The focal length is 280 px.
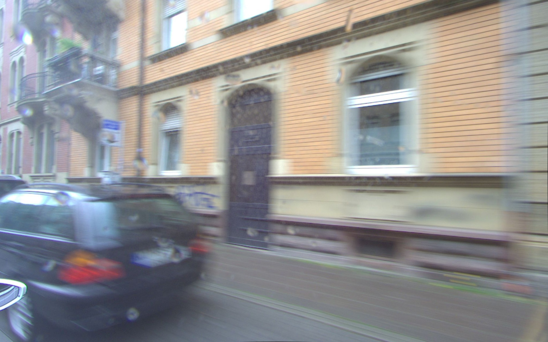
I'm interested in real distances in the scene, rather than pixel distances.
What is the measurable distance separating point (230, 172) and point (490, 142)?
505cm

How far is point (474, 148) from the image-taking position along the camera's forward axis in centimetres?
411

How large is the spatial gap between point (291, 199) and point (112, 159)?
6.56 metres

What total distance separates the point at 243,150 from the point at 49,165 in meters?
10.4

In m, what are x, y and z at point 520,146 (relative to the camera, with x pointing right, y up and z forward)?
(3.37, 0.39, 3.83)

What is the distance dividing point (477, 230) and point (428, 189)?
0.84 metres

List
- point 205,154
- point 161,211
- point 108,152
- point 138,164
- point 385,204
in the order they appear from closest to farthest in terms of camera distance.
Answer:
point 161,211 → point 385,204 → point 205,154 → point 138,164 → point 108,152

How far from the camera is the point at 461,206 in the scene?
4.16 metres

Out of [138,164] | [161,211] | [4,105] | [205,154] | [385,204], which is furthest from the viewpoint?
[4,105]

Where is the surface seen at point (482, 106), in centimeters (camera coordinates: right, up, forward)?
(306, 99, 411)

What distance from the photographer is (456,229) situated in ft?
13.7

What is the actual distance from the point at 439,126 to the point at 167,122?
6.96 metres

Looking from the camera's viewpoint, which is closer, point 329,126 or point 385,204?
point 385,204

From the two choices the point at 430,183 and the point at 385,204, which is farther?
the point at 385,204

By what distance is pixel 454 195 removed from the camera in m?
4.22

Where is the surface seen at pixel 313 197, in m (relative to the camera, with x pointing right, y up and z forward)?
(0.76, -0.40, 5.42)

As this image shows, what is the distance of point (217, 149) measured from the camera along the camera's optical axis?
6.84m

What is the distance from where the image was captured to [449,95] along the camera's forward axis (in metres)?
4.28

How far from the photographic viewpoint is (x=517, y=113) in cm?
382

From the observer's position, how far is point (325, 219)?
524 cm

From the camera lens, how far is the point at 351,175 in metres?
5.11

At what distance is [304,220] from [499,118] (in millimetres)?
3368

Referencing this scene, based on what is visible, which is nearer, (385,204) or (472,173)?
(472,173)
